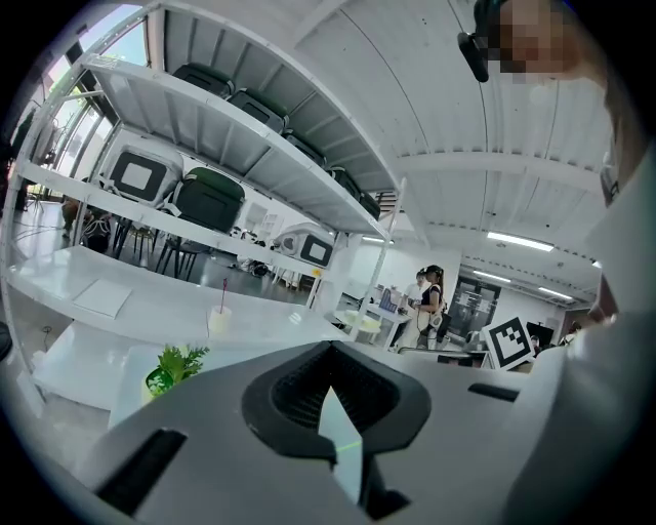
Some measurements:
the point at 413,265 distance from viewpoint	14.0 ft
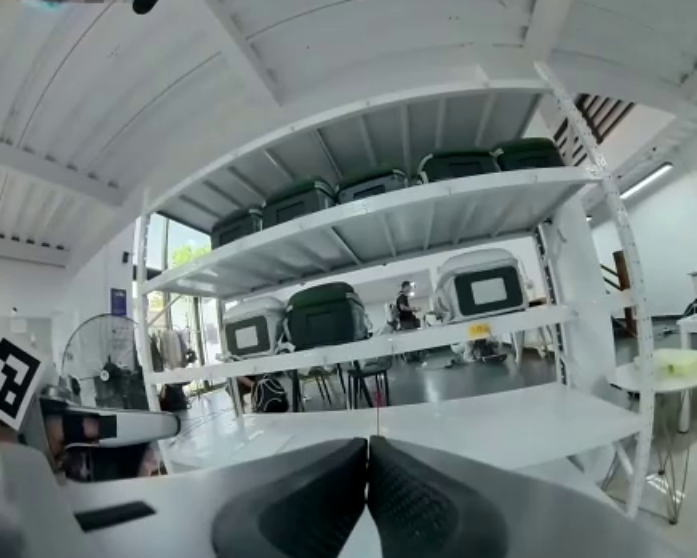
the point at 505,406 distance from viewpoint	2.7 ft
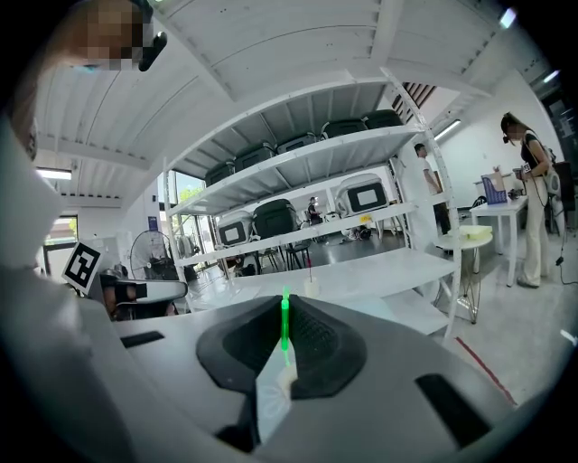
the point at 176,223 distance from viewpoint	13.5 ft
